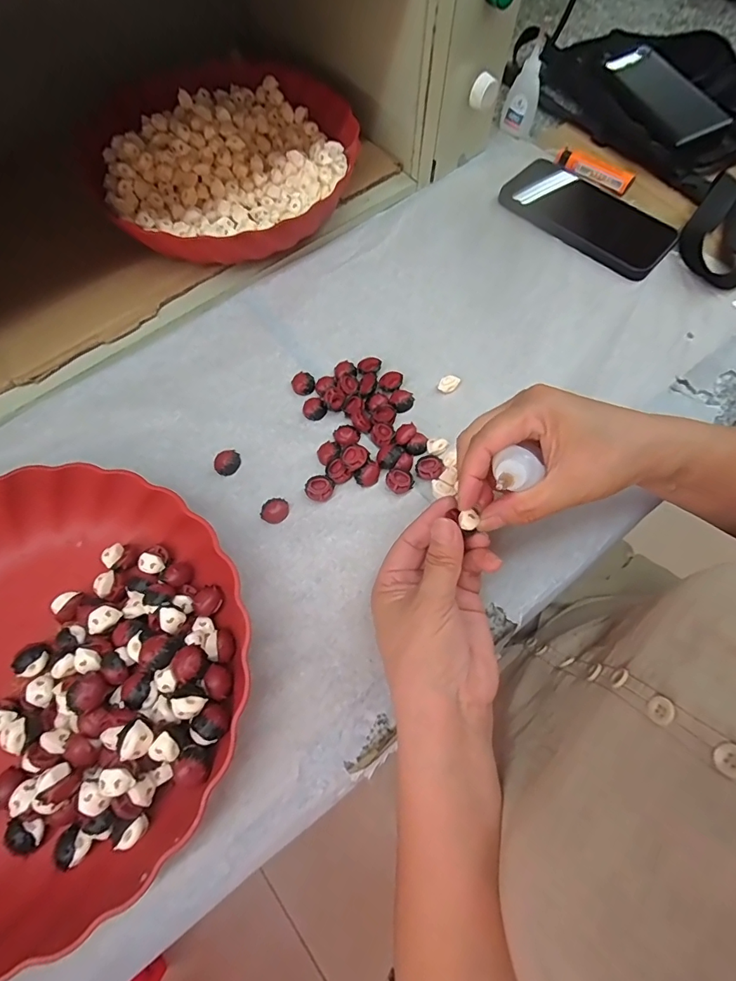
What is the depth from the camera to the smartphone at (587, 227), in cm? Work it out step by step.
Opposite edges: (511, 179), (661, 260)
True size across the line of sight ≈ 16.7 cm
Size in the image = √((661 - 511)² + (260 - 179)²) = 170 px
Focal length ≈ 440 px
Distance = focal length × true size / size in the image = 440 × 16.7 / 170 = 43.2 cm
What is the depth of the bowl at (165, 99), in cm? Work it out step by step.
Opposite edges: (82, 159), (357, 159)
True size across the line of sight ≈ 26.3 cm
Size in the image = 357 - 82 = 275 px
Distance = focal length × true size / size in the image = 440 × 26.3 / 275 = 42.1 cm
